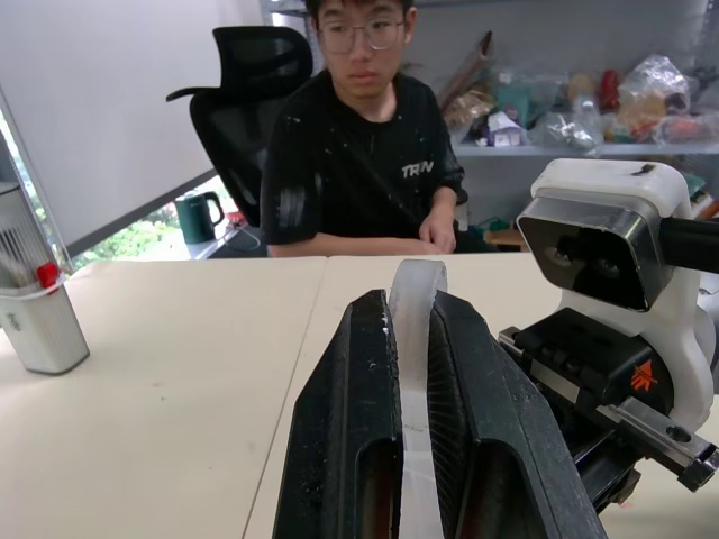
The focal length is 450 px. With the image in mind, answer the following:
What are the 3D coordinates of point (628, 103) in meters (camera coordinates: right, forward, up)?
(0.809, 1.316, 0.500)

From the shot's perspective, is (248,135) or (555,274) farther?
(248,135)

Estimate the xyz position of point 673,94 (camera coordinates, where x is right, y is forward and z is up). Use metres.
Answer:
(0.924, 1.286, 0.516)

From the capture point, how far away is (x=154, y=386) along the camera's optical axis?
42.0 cm

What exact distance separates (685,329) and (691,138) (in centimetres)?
149.0

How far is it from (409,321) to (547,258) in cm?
8.7

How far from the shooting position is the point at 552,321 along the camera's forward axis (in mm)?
170

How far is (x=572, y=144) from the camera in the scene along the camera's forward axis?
136.4cm

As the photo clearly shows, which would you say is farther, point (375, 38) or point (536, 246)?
point (375, 38)

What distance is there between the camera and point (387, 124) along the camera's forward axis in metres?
0.889

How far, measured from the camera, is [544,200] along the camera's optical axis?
150mm

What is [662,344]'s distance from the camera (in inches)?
6.05

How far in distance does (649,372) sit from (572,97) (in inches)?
58.35

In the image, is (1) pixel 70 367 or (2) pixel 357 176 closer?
(1) pixel 70 367

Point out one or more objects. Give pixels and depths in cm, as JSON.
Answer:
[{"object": "black shirt", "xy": [360, 158], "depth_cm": 88.1}, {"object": "plunger", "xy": [413, 304], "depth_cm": 9.5}]

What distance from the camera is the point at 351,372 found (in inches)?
2.72

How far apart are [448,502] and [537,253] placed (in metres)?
0.113

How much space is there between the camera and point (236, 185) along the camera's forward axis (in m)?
1.030
